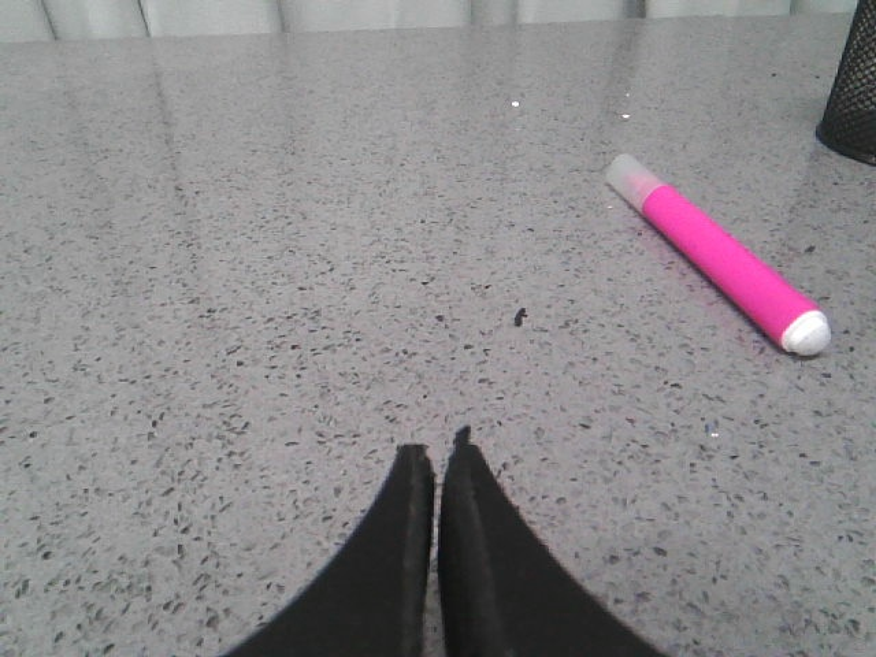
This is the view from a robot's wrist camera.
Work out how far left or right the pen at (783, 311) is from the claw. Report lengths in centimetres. Right 10.8cm.
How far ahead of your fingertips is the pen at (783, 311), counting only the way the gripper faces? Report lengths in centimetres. 9.6cm.
